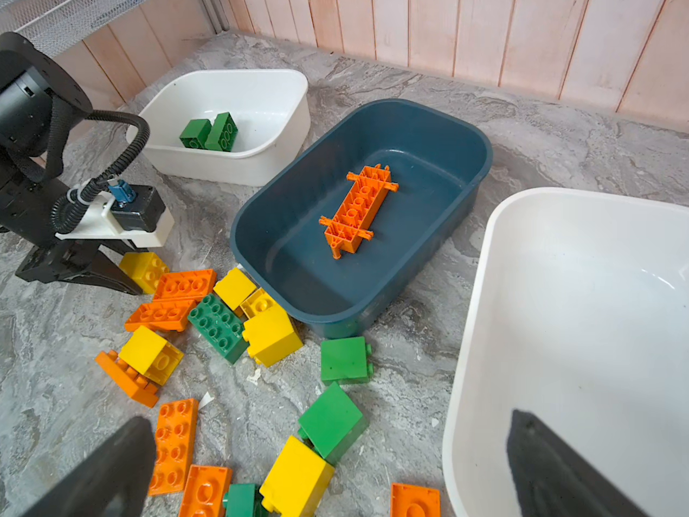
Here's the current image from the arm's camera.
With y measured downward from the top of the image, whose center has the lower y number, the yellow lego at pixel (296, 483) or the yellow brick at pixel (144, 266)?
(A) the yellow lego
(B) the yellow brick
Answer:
(B) the yellow brick
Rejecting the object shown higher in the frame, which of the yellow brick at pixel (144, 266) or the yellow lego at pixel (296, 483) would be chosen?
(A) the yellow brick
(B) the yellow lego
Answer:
(B) the yellow lego
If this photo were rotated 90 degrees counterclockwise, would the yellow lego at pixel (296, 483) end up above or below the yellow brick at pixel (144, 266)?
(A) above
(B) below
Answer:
(A) above
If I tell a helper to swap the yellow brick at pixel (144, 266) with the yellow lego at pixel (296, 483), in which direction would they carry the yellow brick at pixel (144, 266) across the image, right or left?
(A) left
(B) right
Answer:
(B) right
